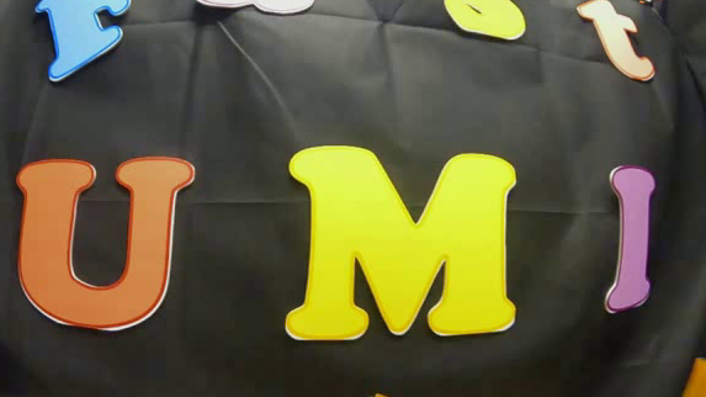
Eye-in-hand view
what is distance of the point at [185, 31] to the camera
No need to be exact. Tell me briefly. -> Roughly 0.59 metres from the viewpoint.
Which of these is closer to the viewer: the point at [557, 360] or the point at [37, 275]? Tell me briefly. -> Going with the point at [37, 275].
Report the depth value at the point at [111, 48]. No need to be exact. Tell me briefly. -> Roughly 0.56 metres from the viewpoint.
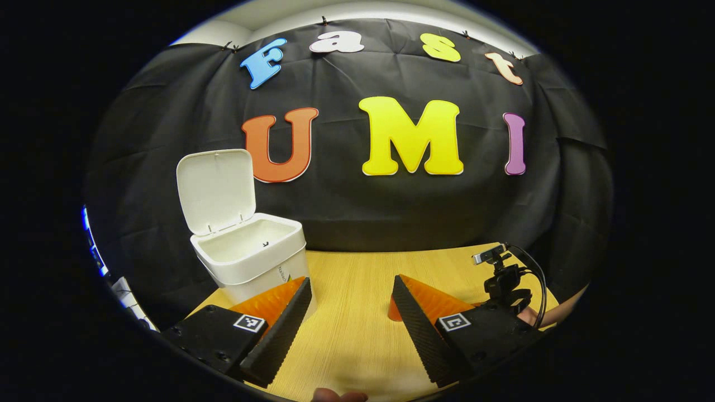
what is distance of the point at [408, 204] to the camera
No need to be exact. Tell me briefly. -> Roughly 0.56 metres from the viewpoint.
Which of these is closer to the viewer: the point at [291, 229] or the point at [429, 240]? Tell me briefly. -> Going with the point at [291, 229].
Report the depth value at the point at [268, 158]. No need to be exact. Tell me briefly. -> Roughly 0.55 metres from the viewpoint.
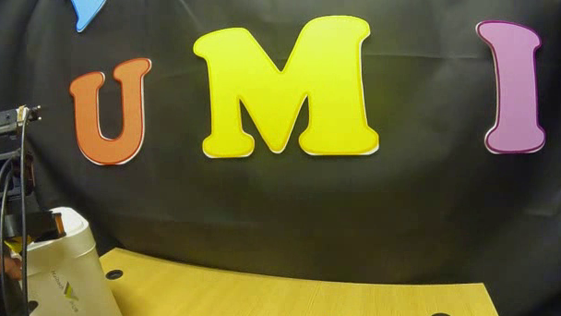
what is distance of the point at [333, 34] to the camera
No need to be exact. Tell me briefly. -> Roughly 0.52 metres from the viewpoint.
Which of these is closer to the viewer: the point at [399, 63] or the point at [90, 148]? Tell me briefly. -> Going with the point at [399, 63].
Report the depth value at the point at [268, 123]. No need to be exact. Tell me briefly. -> Roughly 0.57 metres from the viewpoint.
